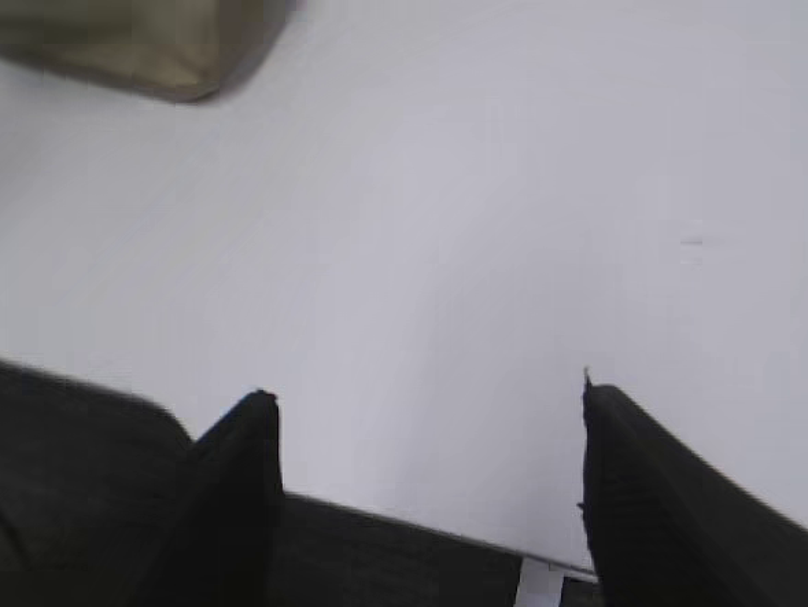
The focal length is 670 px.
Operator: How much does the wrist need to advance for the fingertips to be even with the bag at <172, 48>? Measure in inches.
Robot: 12.6
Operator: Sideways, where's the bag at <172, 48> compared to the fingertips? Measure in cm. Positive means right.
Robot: -14.5
